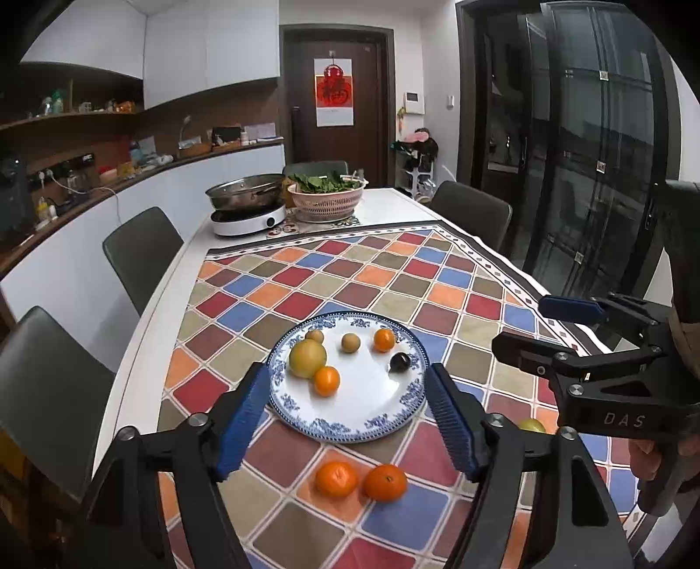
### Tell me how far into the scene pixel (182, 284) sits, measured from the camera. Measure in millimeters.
549 millimeters.

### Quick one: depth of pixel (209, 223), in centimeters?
90.5 centimeters.

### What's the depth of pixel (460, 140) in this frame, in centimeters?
161.2 centimeters.

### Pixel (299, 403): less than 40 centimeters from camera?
Yes.

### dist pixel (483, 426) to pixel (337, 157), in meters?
2.491 meters.

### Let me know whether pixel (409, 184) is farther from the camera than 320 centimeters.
No.

